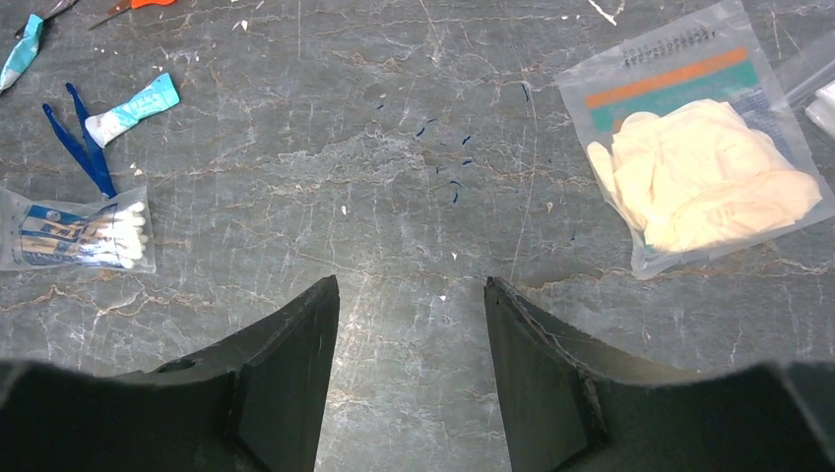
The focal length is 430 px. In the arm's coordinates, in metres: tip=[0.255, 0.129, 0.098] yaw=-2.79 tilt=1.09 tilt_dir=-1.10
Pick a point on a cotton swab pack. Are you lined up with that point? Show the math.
Cotton swab pack: pixel (59, 233)
Where the gripper would land, going straight down: (450, 296)
Error right in the picture ≈ -0.258 m
Error up in the picture ≈ 0.043 m
Picture right, in the arm's axes = (cos(yaw), sin(yaw)) = (cos(-2.79), sin(-2.79)) = (-0.939, -0.344)
Picture up, in the arm's axes = (-sin(yaw), cos(yaw)) = (0.344, -0.939)
Move = error right × picture right + error up × picture up = -0.258 × (-0.939, -0.344) + 0.043 × (0.344, -0.939) = (0.257, 0.048) m
Target = tip + move = (0.255, 0.129) + (0.257, 0.048) = (0.512, 0.177) m
Distance to move = √(0.257² + 0.048²) = 0.261 m
Lined up (within 0.02 m)? 0.261 ≥ 0.02, so no
